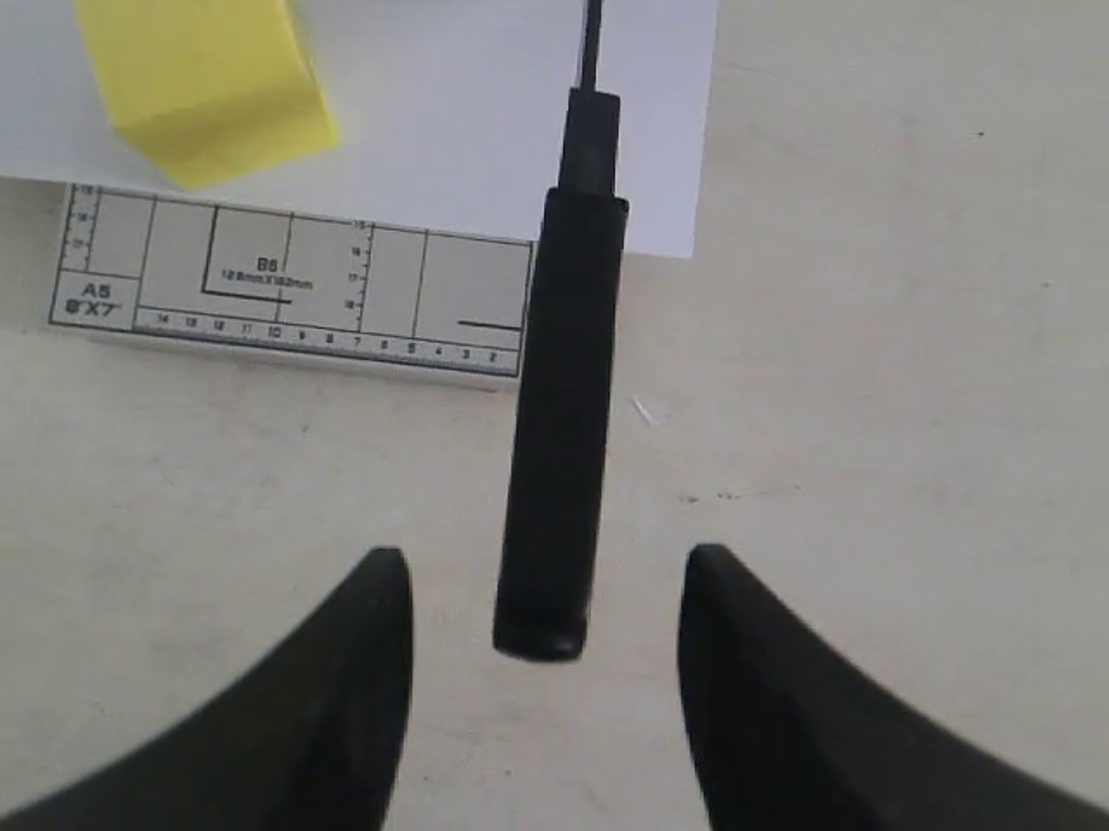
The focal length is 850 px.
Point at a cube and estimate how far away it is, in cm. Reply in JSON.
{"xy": [210, 77], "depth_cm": 26.3}
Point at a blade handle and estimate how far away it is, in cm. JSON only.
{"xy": [565, 435], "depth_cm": 17.4}
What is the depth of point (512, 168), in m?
0.322
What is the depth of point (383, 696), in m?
0.099
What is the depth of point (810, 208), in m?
0.360
